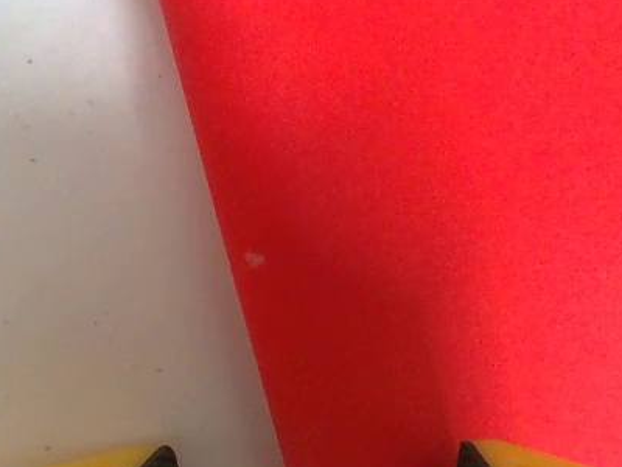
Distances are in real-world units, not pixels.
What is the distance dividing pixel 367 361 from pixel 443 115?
40 mm

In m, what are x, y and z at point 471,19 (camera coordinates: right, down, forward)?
(0.026, -0.034, 0.098)

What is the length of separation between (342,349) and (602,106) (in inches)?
2.51

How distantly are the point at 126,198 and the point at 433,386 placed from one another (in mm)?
55

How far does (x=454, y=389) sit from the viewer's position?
100 mm

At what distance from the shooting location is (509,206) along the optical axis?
4.05 inches

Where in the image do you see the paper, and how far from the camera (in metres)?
(434, 224), 0.097 metres

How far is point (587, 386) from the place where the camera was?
111 mm

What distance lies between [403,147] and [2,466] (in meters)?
0.074

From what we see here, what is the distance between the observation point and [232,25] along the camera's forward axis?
8.2 centimetres

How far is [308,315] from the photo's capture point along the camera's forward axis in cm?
8.9

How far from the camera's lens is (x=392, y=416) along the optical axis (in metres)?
0.095

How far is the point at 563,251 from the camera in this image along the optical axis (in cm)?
10.8

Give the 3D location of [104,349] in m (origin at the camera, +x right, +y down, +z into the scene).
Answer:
(-0.030, 0.017, 0.088)

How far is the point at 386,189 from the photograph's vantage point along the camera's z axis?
9.3 centimetres
